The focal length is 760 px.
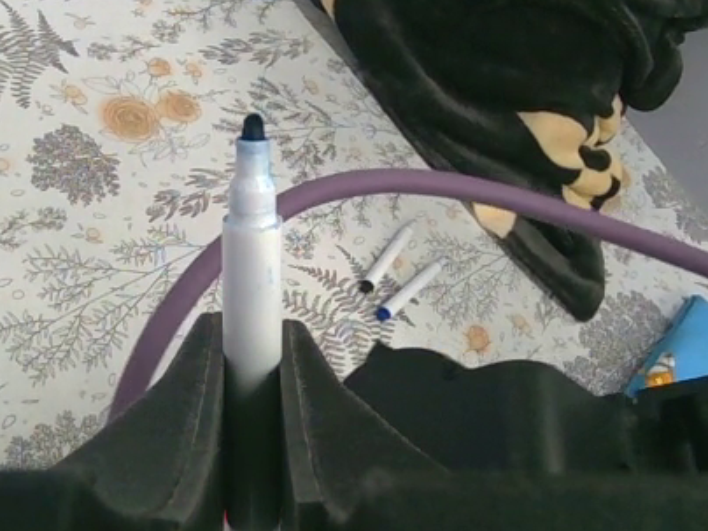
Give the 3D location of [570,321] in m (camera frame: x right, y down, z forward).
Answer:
(0.164, 0.043, 0.604)

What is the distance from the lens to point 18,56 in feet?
1.62

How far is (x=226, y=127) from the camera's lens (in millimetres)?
545

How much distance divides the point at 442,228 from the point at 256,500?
1.587ft

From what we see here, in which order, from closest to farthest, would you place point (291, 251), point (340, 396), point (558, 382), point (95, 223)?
point (340, 396) < point (558, 382) < point (95, 223) < point (291, 251)

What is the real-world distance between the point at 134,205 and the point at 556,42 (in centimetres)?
34.6

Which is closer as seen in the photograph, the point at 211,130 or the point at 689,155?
the point at 211,130

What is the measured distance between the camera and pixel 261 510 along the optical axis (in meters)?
0.12

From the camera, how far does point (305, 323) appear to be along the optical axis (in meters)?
0.49

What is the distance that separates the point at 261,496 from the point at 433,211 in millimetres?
489

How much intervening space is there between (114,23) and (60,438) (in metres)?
0.32

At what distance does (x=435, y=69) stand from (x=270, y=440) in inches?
21.29

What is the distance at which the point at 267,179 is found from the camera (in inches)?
4.21

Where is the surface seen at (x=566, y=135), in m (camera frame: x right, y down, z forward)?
(0.171, -0.106, 0.630)

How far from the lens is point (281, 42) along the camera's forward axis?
61.8cm

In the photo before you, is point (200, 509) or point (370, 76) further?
point (370, 76)

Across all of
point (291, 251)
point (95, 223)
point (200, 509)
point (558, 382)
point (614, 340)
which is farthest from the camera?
point (614, 340)

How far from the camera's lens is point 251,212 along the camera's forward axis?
0.11 metres

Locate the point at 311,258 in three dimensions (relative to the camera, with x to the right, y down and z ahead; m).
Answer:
(-0.031, -0.005, 0.521)

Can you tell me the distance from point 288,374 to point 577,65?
55.4 centimetres

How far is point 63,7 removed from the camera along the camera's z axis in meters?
0.53

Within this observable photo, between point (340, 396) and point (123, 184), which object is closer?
point (340, 396)

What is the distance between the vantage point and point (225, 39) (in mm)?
590
